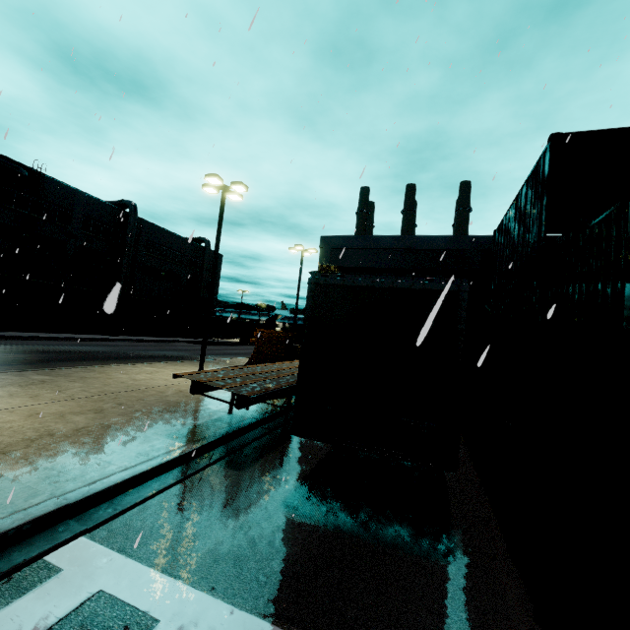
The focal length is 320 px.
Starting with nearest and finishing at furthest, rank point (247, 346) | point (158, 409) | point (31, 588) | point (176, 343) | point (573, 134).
point (31, 588) → point (573, 134) → point (158, 409) → point (176, 343) → point (247, 346)

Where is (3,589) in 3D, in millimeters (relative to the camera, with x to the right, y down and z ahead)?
(-3224, 2837, 3260)

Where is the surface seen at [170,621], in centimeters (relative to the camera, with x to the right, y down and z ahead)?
(-142, 303, 311)

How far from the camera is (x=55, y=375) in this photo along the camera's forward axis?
486 inches

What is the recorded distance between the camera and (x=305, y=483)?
631 centimetres

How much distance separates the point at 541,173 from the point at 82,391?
48.6 ft

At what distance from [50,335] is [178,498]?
32.4 m

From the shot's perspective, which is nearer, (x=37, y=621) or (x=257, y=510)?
(x=37, y=621)

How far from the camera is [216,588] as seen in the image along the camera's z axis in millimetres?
3582

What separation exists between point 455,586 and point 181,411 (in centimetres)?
790

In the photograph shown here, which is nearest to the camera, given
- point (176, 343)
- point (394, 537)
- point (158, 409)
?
point (394, 537)

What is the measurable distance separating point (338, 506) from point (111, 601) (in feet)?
11.4

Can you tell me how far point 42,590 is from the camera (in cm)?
330

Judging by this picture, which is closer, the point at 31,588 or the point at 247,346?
the point at 31,588

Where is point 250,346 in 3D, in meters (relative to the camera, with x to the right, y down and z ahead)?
(-10.54, 5.07, 51.47)

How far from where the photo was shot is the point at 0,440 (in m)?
6.14

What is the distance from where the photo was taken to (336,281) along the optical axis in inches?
213

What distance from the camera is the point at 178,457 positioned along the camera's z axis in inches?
247

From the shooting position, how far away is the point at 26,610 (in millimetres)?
3057

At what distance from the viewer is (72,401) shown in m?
9.26

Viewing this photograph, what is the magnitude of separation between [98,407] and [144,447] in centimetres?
354

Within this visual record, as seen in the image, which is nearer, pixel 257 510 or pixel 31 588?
pixel 31 588

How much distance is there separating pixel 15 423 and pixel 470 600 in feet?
30.3
